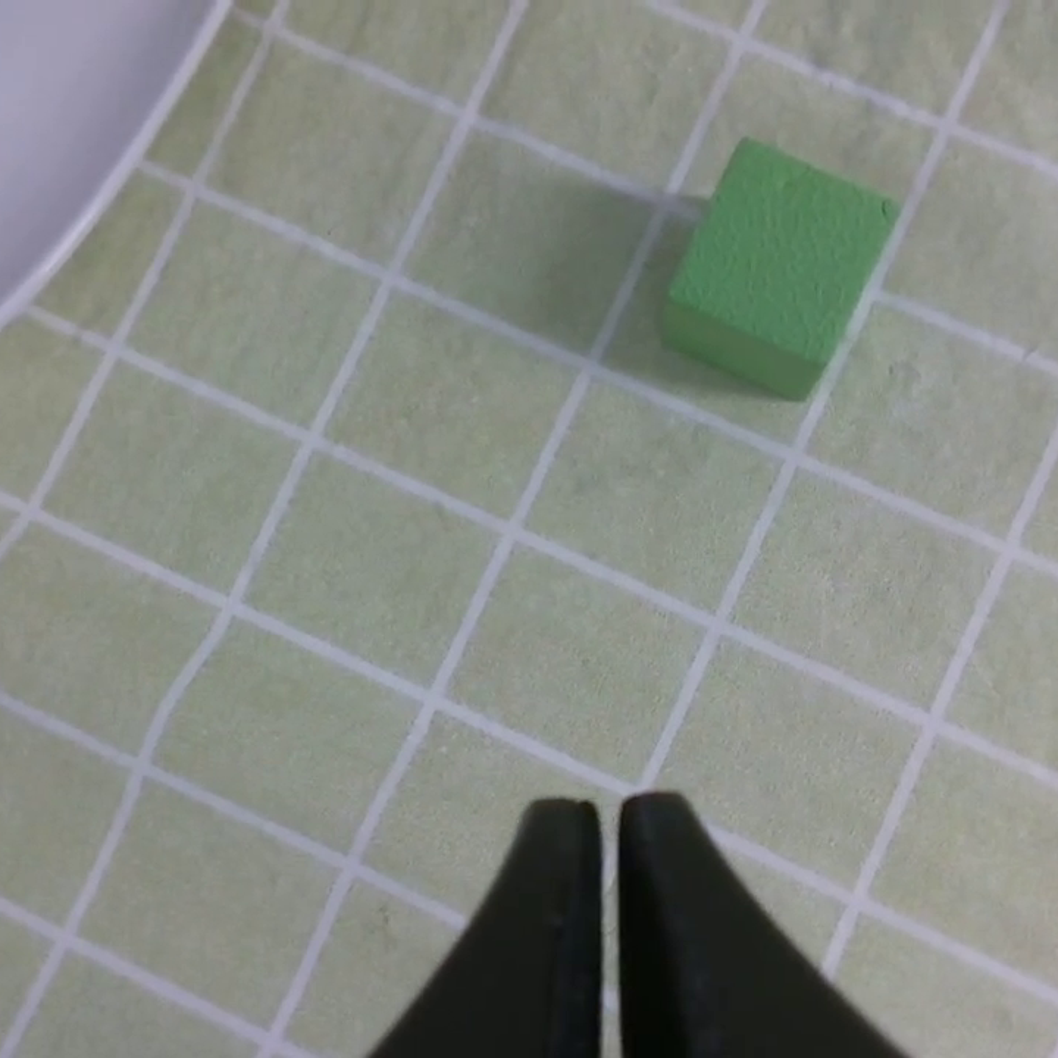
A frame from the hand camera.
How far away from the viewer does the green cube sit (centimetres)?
Maybe 26.2 cm.
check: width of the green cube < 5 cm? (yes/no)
Yes.
